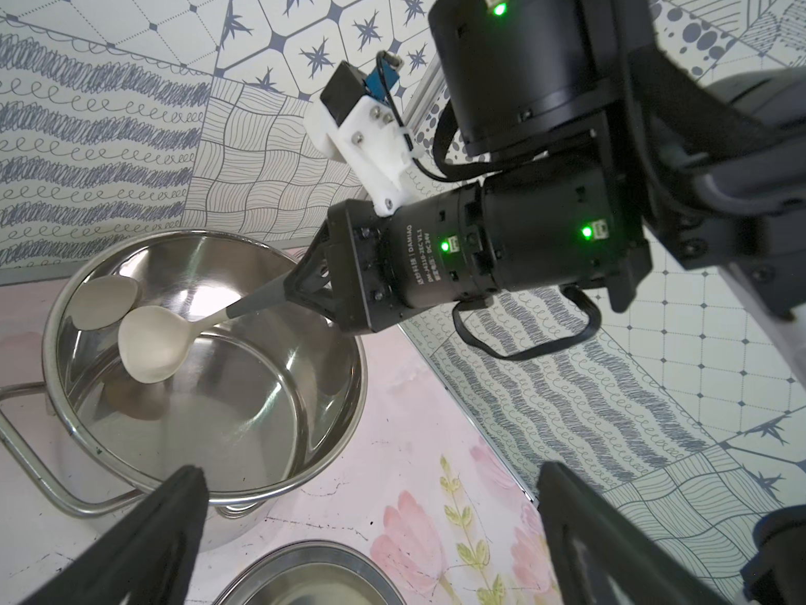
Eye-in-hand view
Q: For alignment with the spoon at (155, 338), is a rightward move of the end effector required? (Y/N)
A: N
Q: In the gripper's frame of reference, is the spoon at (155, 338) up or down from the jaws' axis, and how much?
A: 132 mm down
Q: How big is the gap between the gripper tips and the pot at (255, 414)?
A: around 398 mm
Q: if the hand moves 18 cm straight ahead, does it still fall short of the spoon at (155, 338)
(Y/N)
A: Y
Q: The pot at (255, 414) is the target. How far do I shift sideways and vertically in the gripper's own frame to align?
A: 150 mm left / 253 mm down
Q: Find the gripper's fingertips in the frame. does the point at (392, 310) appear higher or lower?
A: higher
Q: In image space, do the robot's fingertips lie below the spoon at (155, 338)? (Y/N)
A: Y
